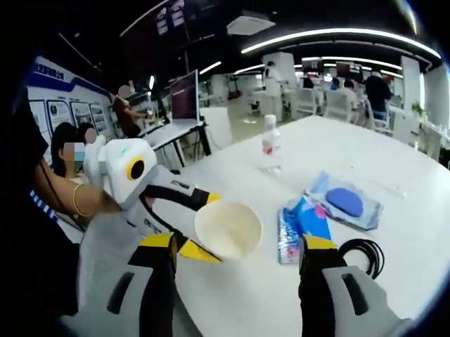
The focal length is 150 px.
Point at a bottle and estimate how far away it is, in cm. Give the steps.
Location: (271, 164)
Opposite edges: (262, 144), (280, 144)
Apparent size = 280 - 262 = 18 px
Actual size ≈ 5.2 cm
Distance from the camera = focal length * actual size / apparent size = 150 * 5.2 / 18 = 43.3 cm
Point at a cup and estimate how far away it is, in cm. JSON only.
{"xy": [228, 227], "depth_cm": 15.6}
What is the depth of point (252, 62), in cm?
438.1
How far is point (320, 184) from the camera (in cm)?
34.8
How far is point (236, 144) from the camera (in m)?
0.705
